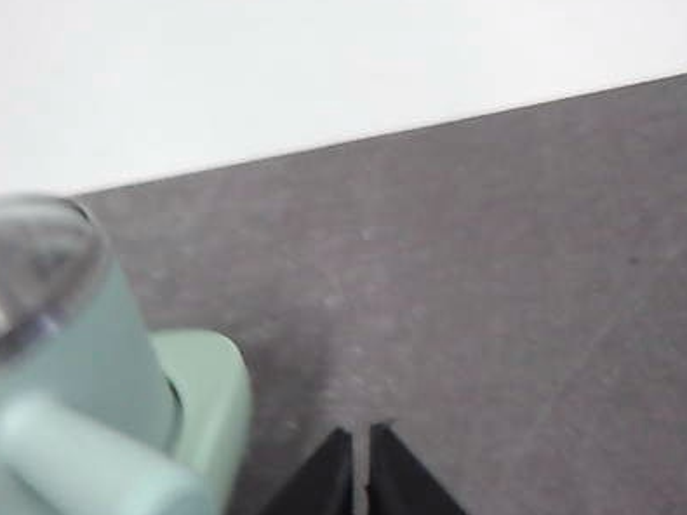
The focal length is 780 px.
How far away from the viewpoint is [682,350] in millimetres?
382

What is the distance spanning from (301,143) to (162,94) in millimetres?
139

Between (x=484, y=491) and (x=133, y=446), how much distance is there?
6.54 inches

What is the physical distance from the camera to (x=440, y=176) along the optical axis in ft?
2.060

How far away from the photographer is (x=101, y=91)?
758mm

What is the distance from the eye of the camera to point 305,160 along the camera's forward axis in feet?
2.394

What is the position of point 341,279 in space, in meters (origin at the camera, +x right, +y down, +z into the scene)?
(-0.001, 0.015, 0.526)

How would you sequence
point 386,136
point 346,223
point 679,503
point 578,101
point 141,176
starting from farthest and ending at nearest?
point 141,176, point 386,136, point 578,101, point 346,223, point 679,503

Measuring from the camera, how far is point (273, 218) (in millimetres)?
637

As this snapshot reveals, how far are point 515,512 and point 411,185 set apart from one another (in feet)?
1.126

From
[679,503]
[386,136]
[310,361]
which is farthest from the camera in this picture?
[386,136]

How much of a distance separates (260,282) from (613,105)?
340 mm

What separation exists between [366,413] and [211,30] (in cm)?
44.5

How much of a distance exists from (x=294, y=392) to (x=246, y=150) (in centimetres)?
38.6

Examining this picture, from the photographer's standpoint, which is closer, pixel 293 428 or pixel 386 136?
pixel 293 428

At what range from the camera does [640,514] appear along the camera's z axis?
0.308 metres

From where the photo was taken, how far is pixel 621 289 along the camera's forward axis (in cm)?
43.7

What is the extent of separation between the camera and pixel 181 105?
0.753m

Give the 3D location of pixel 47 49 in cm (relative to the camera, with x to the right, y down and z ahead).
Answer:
(-27.6, -19.5, 74.4)

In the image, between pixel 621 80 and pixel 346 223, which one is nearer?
pixel 346 223

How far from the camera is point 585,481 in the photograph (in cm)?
32.8

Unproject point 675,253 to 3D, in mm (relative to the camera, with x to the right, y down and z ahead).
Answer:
(193, -3, 454)

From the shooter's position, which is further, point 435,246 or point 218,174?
point 218,174
